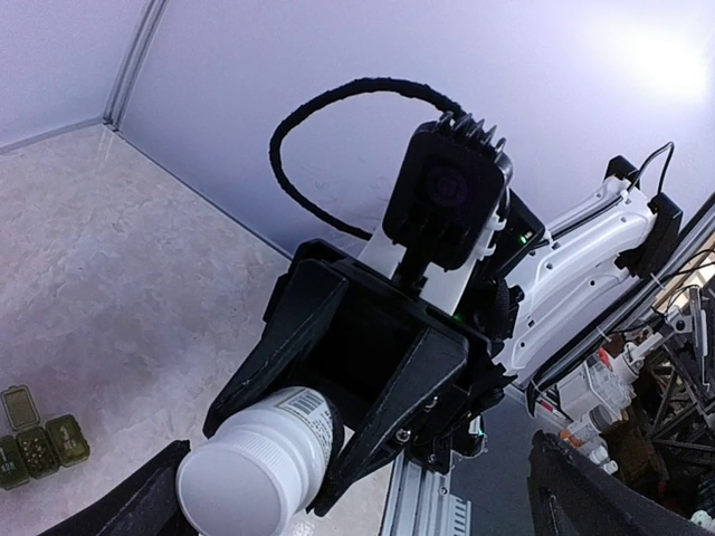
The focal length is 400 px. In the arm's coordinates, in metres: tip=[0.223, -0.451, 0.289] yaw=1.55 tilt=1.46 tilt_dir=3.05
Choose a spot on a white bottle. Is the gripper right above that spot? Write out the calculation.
White bottle: pixel (257, 474)
Where the gripper would land: (340, 480)
Error right in the image ≈ -0.028 m
Error up in the image ≈ -0.011 m
Image right, in the arm's axes = (cos(yaw), sin(yaw)) = (cos(1.55), sin(1.55)) = (0.021, 1.000)
Image up, in the arm's axes = (-sin(yaw), cos(yaw)) = (-1.000, 0.021)
Move = error right × image right + error up × image up = -0.028 × (0.021, 1.000) + (-0.011) × (-1.000, 0.021) = (0.010, -0.028) m
Goal = tip + move = (0.223, -0.451) + (0.010, -0.028) = (0.233, -0.479) m
Distance to move = √(0.010² + (-0.028)²) = 0.030 m
Lined up (within 0.02 m)? 0.030 ≥ 0.02, so no
